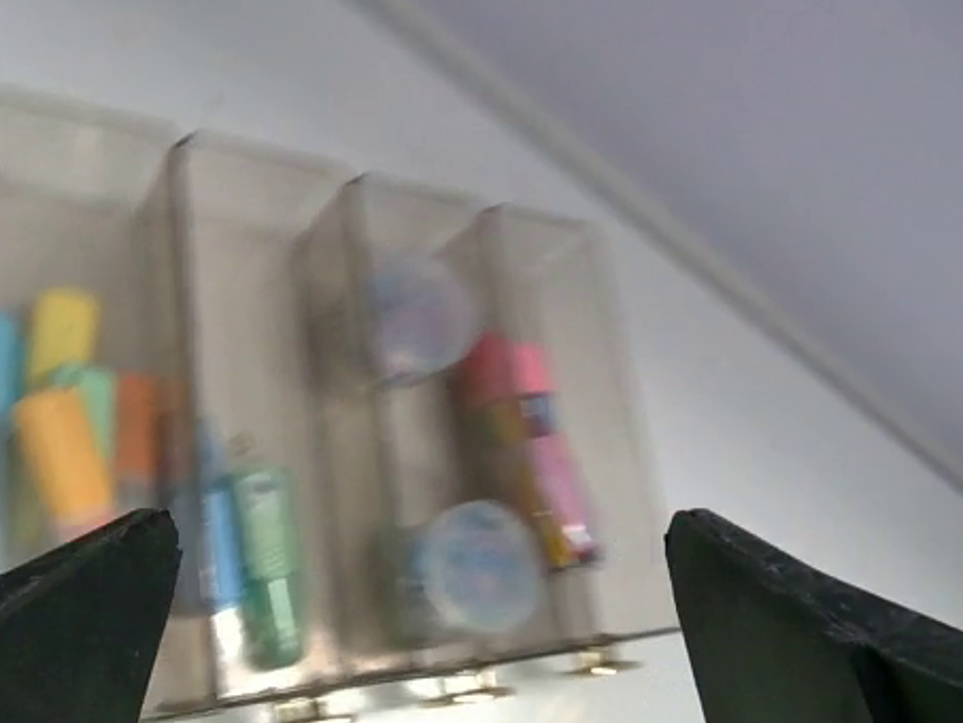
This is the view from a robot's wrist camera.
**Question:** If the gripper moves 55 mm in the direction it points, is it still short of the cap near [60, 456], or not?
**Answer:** Yep

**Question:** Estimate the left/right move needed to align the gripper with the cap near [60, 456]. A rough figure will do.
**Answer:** Looks like 127 mm left.

